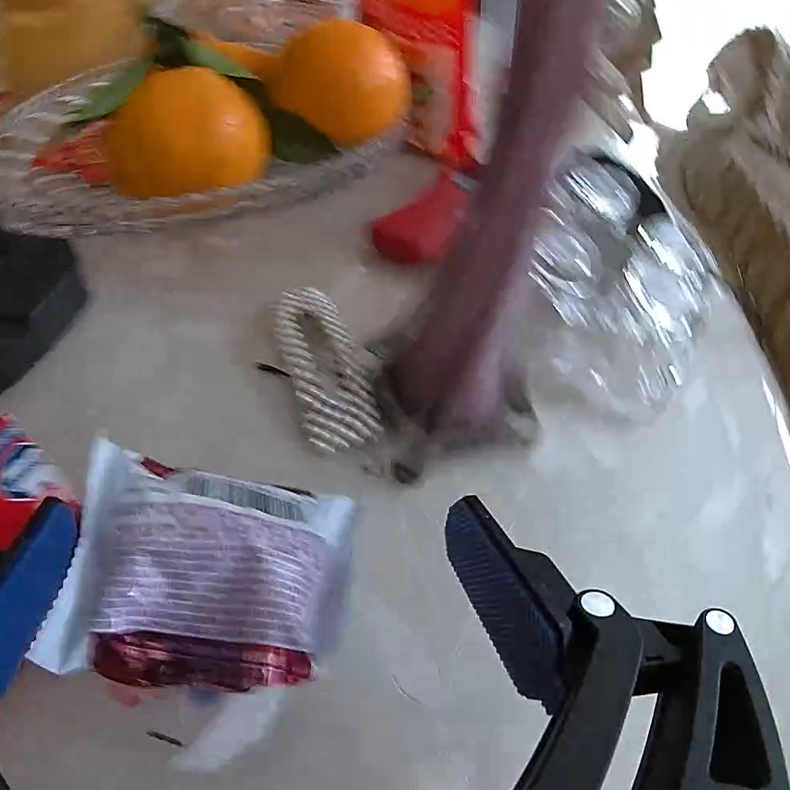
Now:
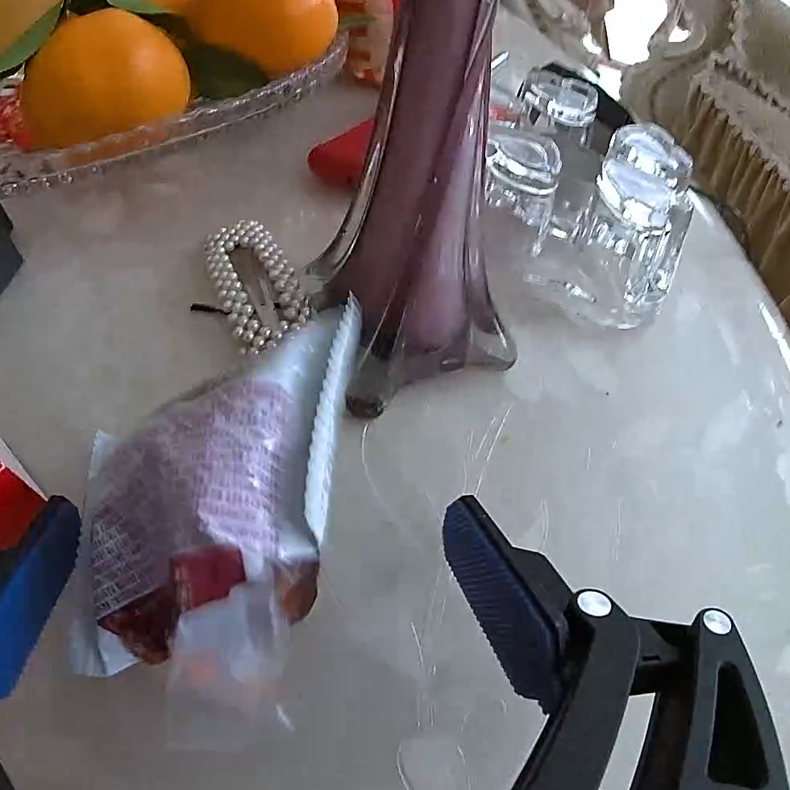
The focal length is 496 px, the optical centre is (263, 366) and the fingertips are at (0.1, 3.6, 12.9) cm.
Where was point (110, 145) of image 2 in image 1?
[189, 203]
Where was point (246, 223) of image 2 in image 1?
[312, 292]
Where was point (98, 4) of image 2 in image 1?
[186, 61]
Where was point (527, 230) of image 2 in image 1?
[558, 318]
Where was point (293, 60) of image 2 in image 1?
[362, 133]
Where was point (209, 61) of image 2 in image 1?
[284, 127]
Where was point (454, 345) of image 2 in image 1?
[487, 422]
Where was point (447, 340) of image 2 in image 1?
[482, 417]
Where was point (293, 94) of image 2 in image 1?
[363, 170]
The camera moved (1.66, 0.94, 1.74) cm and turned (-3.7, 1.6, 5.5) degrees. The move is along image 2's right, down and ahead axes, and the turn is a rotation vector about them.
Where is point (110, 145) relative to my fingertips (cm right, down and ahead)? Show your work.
Match in image 1: (189, 203)
Lens distortion: too large to triangulate
Estimated depth ≈ 18.7 cm
Right of the camera ≈ -6.5 cm
Down from the camera ≈ -9.3 cm
From the fingertips = (right, down, depth) - fingertips = (-6.5, -9.3, 18.7) - (0.1, 3.6, 12.9) = (-6.6, -12.9, 5.8) cm
Would the fingertips close on that exact spot? no
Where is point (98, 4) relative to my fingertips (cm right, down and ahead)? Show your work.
Match in image 1: (186, 61)
Lens distortion: too large to triangulate
Estimated depth ≈ 16.4 cm
Right of the camera ≈ -7.2 cm
Down from the camera ≈ -15.8 cm
From the fingertips = (right, down, depth) - fingertips = (-7.2, -15.8, 16.4) - (0.1, 3.6, 12.9) = (-7.3, -19.4, 3.5) cm
Would the fingertips close on that exact spot? no
